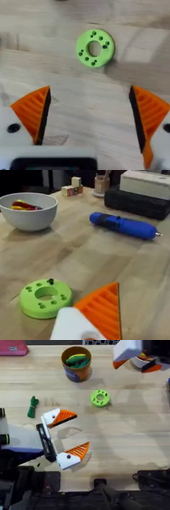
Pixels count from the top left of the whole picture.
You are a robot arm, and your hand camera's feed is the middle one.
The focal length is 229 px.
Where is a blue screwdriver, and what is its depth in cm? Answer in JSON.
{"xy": [123, 227], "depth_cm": 64.8}
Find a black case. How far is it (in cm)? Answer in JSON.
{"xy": [138, 201], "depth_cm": 78.1}
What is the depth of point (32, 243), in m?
0.575
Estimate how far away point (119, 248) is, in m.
0.601
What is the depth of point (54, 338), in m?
0.131
